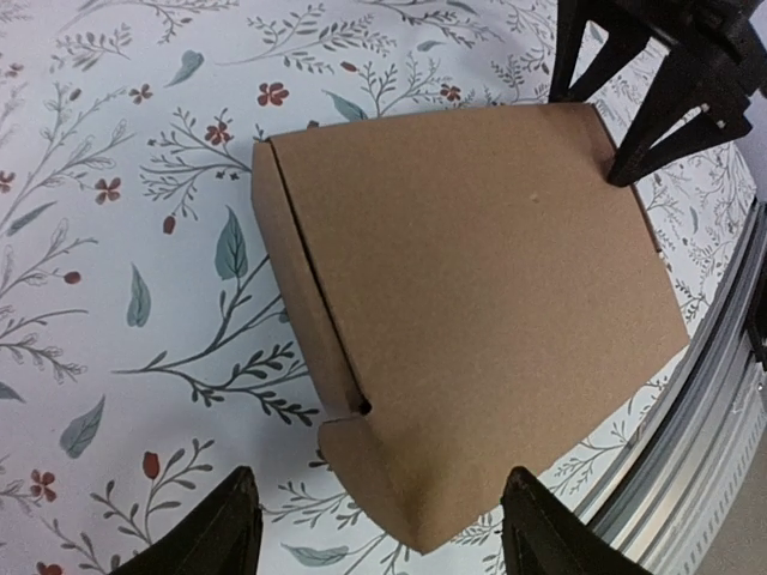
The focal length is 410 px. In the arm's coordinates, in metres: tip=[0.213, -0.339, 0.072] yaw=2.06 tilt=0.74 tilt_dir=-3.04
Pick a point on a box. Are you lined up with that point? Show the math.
Box: pixel (479, 301)
Where the gripper would land if it went straight down: (344, 463)
Gap right in the image ≈ 0.041 m
Gap up in the image ≈ 0.055 m
Image right, in the arm's axes = (cos(yaw), sin(yaw)) = (cos(2.06), sin(2.06)) = (-0.470, 0.883)
Image up, in the arm's axes = (-sin(yaw), cos(yaw)) = (-0.883, -0.470)
Move = gap right * image right + gap up * image up = 0.041 * (-0.470, 0.883) + 0.055 * (-0.883, -0.470) = (-0.068, 0.010) m
New position = tip + move = (0.213, -0.339) + (-0.068, 0.010) = (0.145, -0.329) m
Distance to move = sqrt((-0.068)^2 + 0.010^2) = 0.069 m
Lined up (within 0.02 m)? 0.069 >= 0.02, so no
